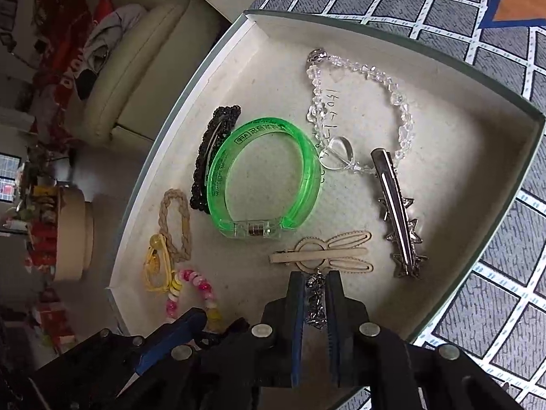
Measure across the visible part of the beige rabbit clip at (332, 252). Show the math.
Real size ≈ 5.4 cm
Endpoints: (269, 256), (367, 251)
Apparent size = √((367 - 269)² + (256 - 251)²) = 98 px
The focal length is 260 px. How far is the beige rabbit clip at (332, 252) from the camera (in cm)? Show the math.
Depth = focal length × real size / apparent size = 260 × 5.4 / 98 = 14.3 cm
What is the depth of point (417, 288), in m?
0.116
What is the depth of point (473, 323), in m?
0.105
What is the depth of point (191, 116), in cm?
18.4
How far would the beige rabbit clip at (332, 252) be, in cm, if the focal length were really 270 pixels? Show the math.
Depth = focal length × real size / apparent size = 270 × 5.4 / 98 = 14.9 cm
